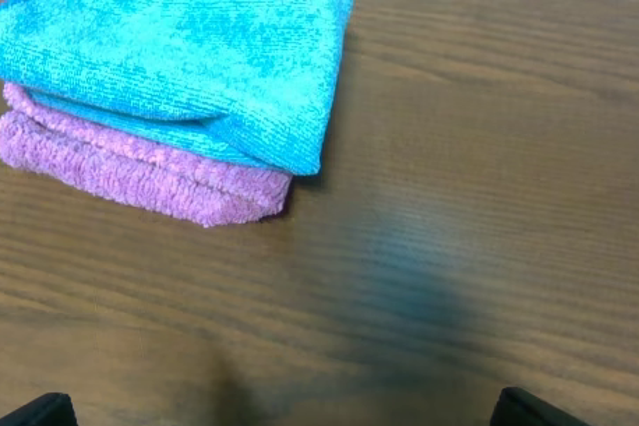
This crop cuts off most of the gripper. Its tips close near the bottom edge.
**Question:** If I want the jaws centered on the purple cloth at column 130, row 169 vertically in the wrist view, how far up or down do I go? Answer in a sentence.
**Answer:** Relative to where the jaws point in the wrist view, the purple cloth at column 130, row 169 is 1.3 cm up.

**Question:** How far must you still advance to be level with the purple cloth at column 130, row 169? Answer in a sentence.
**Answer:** The remaining forward travel before the fingers are even with the purple cloth at column 130, row 169 is 14.0 cm.

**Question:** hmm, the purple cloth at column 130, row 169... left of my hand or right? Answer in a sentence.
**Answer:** In this image, the purple cloth at column 130, row 169 sits on the gripper's left.

